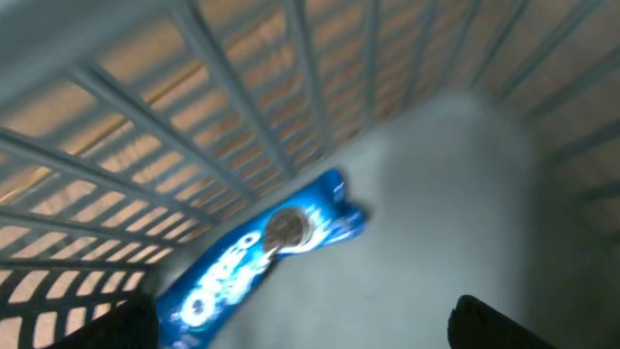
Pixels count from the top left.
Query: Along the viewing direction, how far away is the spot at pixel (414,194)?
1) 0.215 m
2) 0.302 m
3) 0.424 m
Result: 2) 0.302 m
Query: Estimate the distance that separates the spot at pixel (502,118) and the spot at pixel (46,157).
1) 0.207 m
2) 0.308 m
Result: 2) 0.308 m
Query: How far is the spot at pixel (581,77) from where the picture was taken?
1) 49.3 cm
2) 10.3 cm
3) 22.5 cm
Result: 3) 22.5 cm
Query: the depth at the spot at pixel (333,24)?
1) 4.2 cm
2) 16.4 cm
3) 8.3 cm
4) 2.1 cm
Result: 2) 16.4 cm
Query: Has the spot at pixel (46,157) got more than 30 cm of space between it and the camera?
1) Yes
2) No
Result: 2) No
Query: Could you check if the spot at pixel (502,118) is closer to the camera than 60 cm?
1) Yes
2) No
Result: 1) Yes
